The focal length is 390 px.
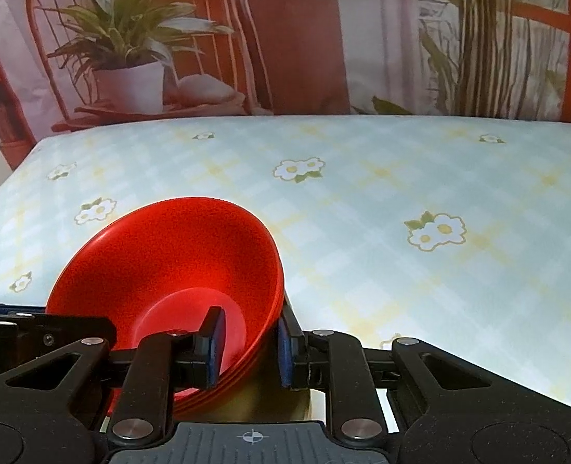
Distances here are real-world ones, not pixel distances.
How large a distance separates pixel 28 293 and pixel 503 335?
1.207 ft

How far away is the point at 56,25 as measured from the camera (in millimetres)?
498

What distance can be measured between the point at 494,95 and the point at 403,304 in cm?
34.2

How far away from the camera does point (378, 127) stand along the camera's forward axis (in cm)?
39.4

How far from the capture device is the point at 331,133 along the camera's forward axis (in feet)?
1.298

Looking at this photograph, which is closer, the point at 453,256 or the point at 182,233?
the point at 182,233

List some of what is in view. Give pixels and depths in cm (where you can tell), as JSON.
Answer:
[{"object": "olive-green plate", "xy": [267, 401]}, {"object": "table", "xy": [501, 193], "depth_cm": 28.8}]

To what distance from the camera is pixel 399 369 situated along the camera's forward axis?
8.3 cm

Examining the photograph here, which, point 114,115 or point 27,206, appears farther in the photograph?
point 114,115

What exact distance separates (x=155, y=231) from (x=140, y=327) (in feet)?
0.171

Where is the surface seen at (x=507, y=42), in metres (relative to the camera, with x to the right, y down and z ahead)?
(0.267, -0.217, 0.363)

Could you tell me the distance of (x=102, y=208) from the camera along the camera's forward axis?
35.9cm

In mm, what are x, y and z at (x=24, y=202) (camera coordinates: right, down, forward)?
(-322, -35, 403)

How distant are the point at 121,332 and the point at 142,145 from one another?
32.2 cm

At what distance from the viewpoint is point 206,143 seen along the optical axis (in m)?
0.421

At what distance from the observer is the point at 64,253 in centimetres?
31.8

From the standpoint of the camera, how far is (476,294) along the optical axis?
22.6cm
